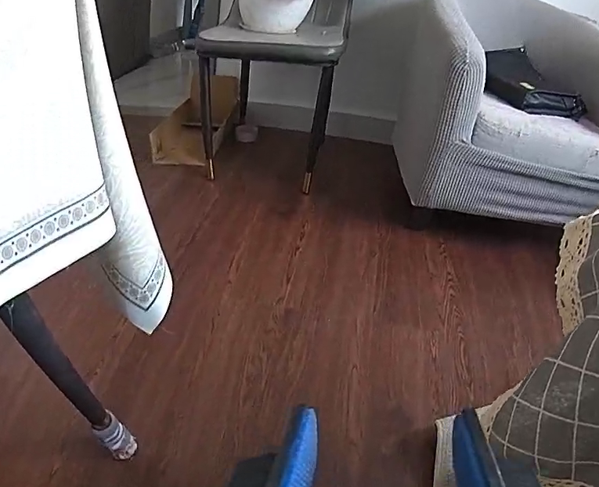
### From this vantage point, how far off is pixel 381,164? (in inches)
about 63.2 inches

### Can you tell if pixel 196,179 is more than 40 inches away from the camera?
yes

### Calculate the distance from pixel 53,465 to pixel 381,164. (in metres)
about 1.324 metres

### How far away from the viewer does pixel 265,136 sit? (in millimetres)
about 1739 millimetres

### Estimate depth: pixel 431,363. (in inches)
about 35.3 inches

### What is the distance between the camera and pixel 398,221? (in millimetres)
about 1317 millimetres

